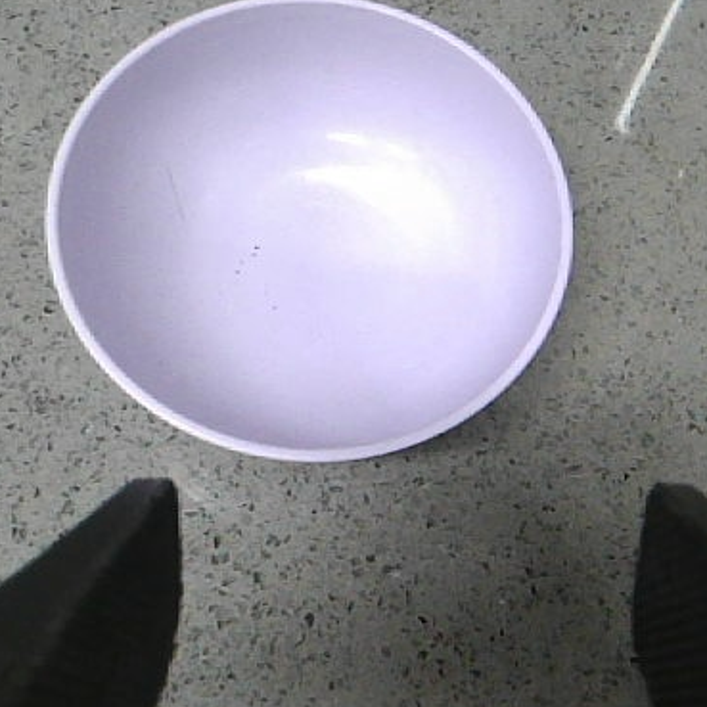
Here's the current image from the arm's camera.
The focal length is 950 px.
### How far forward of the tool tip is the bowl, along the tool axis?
0.187m

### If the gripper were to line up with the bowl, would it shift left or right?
left

